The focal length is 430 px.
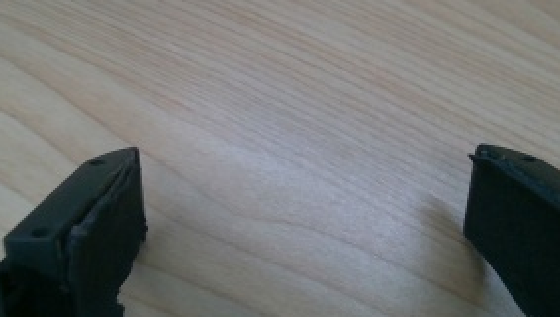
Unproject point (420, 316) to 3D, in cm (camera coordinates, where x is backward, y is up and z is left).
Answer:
(-9.8, -3.5, -3.1)

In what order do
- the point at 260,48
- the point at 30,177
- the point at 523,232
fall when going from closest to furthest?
the point at 523,232, the point at 30,177, the point at 260,48

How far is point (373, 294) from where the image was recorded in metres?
0.10

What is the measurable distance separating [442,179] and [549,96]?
4.4 centimetres

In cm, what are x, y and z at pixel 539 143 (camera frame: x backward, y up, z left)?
(-11.8, 0.4, -7.0)

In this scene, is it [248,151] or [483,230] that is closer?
[483,230]

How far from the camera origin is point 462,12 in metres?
0.14

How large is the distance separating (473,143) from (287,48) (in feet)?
0.20

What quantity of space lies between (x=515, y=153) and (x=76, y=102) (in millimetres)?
110

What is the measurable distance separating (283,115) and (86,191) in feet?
0.20

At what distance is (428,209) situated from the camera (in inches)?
4.30

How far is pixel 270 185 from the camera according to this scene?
0.11m

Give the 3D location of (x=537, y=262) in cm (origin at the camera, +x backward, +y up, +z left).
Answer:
(-7.1, -1.7, -4.1)

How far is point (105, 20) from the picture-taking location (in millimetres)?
133

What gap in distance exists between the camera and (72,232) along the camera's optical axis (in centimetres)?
6.1

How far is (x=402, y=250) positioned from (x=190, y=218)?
0.169 feet

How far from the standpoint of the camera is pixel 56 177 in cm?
11.0

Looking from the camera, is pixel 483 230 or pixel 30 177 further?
pixel 30 177

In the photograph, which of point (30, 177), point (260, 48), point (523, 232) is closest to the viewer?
point (523, 232)

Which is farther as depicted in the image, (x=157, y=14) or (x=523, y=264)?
(x=157, y=14)

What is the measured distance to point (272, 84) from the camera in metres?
0.12

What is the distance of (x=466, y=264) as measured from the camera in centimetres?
10.3

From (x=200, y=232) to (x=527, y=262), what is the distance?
0.223 ft
